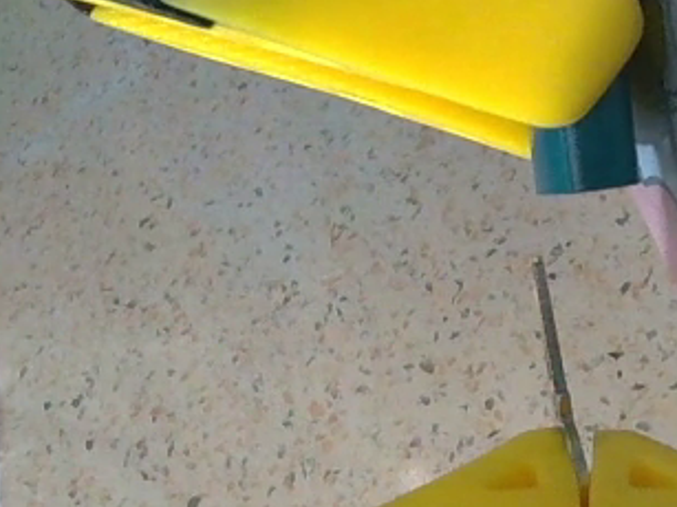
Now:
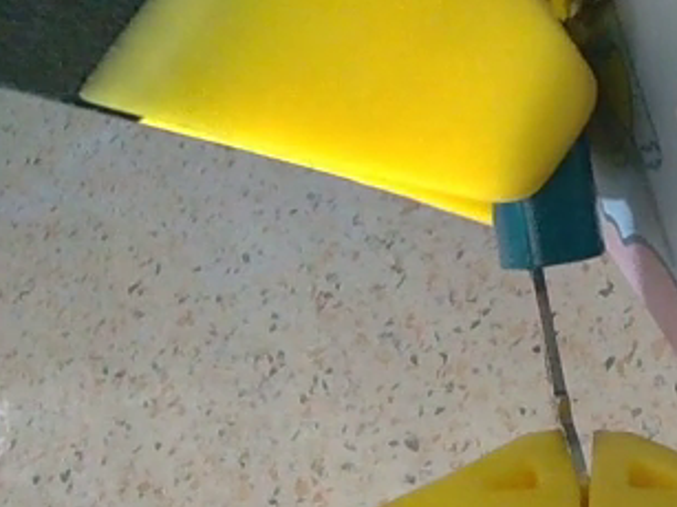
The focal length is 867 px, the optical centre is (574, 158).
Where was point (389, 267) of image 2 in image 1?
[404, 199]
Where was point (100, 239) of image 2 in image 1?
[109, 175]
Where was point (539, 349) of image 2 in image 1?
[554, 276]
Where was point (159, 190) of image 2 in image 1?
[170, 128]
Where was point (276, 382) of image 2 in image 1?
[290, 310]
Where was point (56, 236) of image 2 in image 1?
[64, 173]
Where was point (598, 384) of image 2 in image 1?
[613, 308]
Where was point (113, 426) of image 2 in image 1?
[125, 354]
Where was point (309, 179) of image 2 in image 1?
[323, 116]
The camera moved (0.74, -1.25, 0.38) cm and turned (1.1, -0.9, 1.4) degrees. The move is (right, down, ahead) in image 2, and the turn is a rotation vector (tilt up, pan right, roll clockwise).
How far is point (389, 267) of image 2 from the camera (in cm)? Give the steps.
Same point in image 1: (404, 199)
Lens distortion: small
With the camera's turn undone = (404, 199) rotated by (-1.1, 0.9, -1.4) degrees = (419, 220)
Parallax in y = 220 - 267 = -47 px
Pixels from centre = 220 - 158 = 62 px
Depth = (focal length * move down - pixels from centre * move ahead) / parallax = (867 * (-1.25) - 62 * 0.38) / (-47) = (-1083.75 - 23.56) / (-47) = -1107.31 / (-47) = 23.6 cm
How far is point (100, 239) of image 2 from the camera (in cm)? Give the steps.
Same point in image 1: (109, 175)
Lens distortion: small
With the camera's turn undone = (109, 175) rotated by (-1.1, 0.9, -1.4) degrees = (127, 203)
Parallax in y = 203 - 239 = -36 px
Pixels from centre = 203 - 158 = 45 px
Depth = (focal length * move down - pixels from centre * move ahead) / parallax = (867 * (-1.25) - 45 * 0.38) / (-36) = (-1083.75 - 17.1) / (-36) = -1100.85 / (-36) = 30.6 cm
